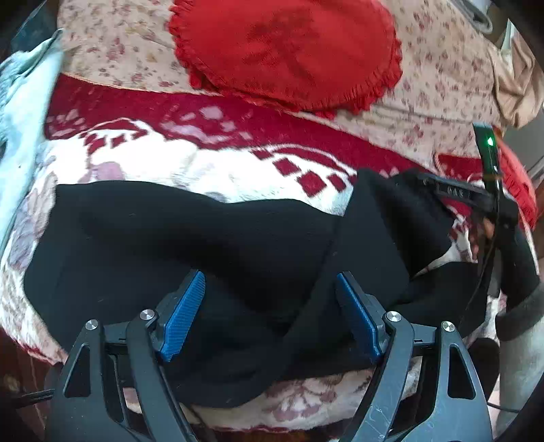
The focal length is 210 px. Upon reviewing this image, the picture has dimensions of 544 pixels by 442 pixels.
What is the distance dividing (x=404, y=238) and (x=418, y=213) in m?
0.027

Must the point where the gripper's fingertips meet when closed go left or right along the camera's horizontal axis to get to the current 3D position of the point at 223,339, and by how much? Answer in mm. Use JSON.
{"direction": "left", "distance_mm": 29}

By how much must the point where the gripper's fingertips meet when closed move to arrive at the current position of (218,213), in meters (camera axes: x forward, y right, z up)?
(0.004, -0.034, 0.040)

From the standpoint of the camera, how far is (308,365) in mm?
118

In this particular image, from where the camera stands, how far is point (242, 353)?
4.51 inches

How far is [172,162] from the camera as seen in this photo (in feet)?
0.586

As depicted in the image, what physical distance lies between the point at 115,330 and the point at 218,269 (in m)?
0.078

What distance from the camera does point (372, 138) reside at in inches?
15.57

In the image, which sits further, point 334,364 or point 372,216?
point 372,216

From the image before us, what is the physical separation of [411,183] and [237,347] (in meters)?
0.281

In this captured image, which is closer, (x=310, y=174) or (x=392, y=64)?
(x=310, y=174)

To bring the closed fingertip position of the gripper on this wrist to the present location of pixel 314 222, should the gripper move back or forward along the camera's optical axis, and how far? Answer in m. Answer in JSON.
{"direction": "forward", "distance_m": 0.023}

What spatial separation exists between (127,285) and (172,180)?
0.100 metres

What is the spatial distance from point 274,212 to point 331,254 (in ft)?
0.167

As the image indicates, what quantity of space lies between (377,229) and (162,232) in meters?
0.167

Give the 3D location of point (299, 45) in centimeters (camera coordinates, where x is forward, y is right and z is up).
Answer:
(23.1, 4.4, 27.0)

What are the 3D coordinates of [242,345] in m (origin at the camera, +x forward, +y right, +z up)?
(0.117, -0.018, -0.080)

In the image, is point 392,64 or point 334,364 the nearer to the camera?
point 334,364

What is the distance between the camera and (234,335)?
11.7cm

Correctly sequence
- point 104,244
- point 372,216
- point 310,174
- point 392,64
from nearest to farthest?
point 104,244
point 372,216
point 310,174
point 392,64

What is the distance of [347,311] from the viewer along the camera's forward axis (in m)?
0.093

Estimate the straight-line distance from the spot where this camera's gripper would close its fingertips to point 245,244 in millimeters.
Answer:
25

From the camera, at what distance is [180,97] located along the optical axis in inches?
9.51

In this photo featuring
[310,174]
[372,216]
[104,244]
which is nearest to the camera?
[104,244]

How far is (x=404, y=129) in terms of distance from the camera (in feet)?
1.343

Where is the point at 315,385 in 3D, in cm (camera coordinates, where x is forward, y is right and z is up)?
(13.3, 3.8, -13.8)

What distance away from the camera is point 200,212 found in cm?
13.1
